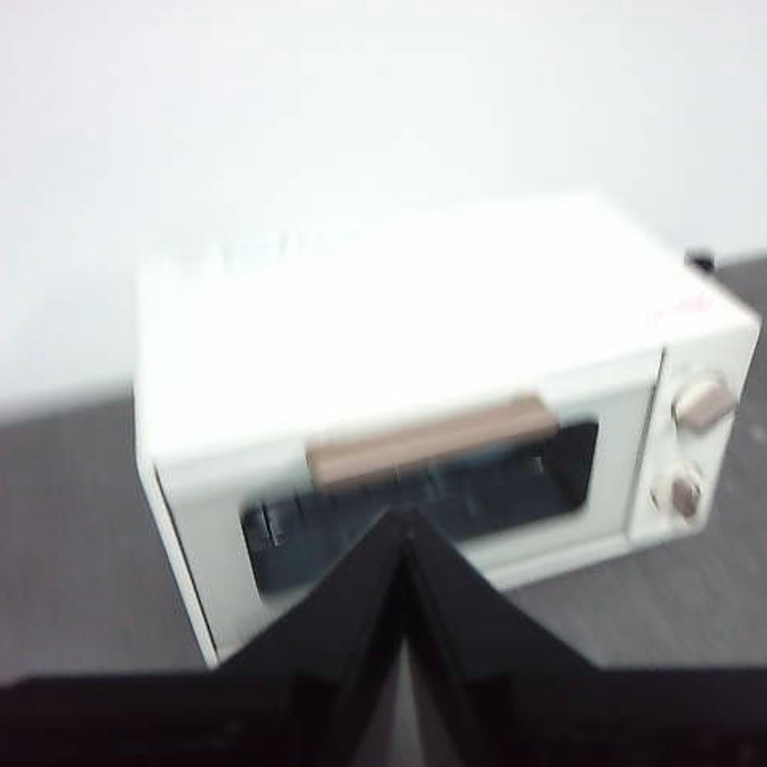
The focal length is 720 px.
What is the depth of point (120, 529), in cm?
59.5
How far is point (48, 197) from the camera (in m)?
0.628
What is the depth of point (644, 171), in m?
0.805
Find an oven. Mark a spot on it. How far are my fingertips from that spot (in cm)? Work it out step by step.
Where the fingertips would meet: at (407, 558), depth ≈ 12.3 cm
Oven: at (438, 408), depth ≈ 39.3 cm
Forward = object depth - fingertip depth = 39.3 - 12.3 = 27.0 cm
Right of the fingertips ≈ 1.9 cm
Down from the fingertips ≈ -1.7 cm
Straight-line distance = sqrt(forward^2 + right^2 + down^2) = sqrt(27.0^2 + 1.9^2 + (-1.7)^2) = 27.1 cm
